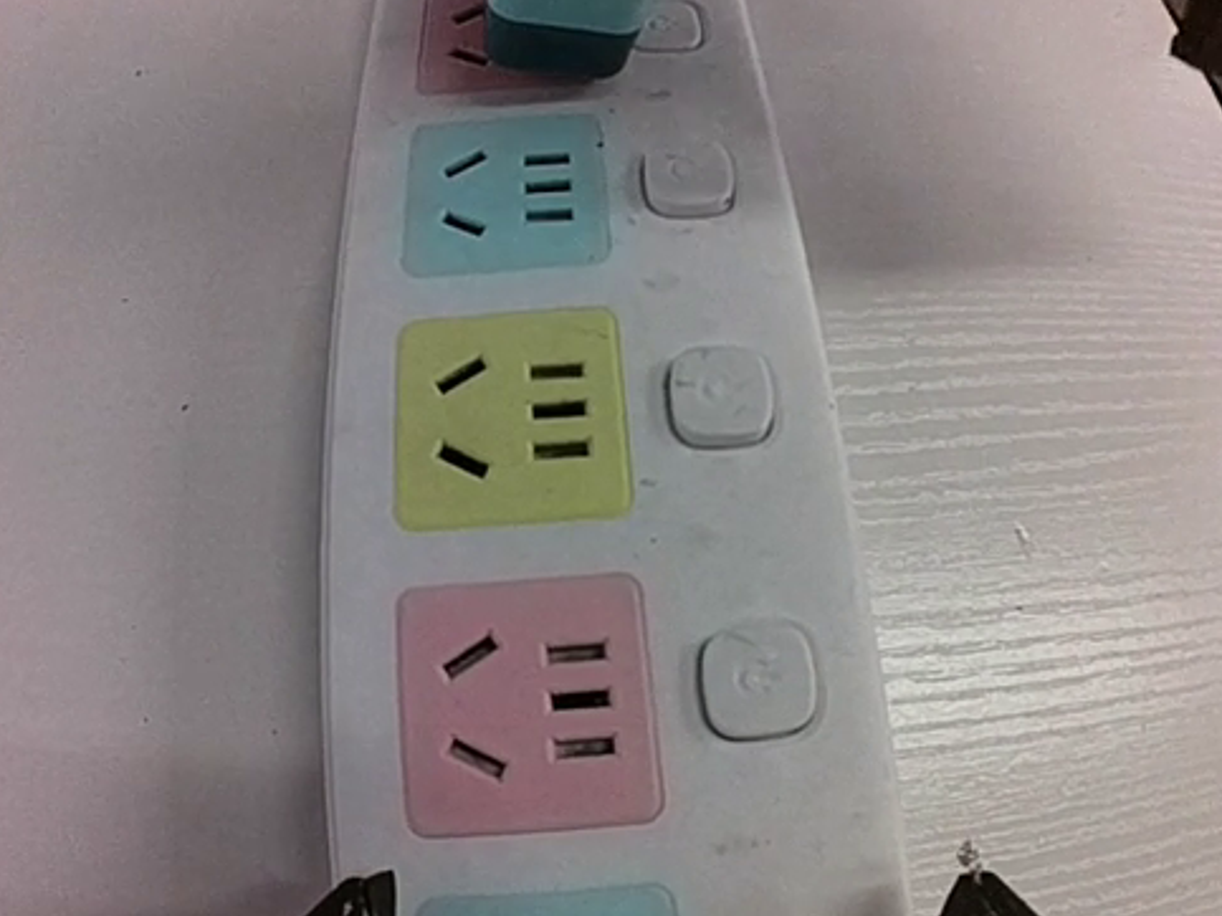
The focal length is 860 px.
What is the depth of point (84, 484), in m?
0.144
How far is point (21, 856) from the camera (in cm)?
11.9
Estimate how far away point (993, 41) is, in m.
0.205
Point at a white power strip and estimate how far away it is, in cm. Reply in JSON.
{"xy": [608, 747], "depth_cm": 10.8}
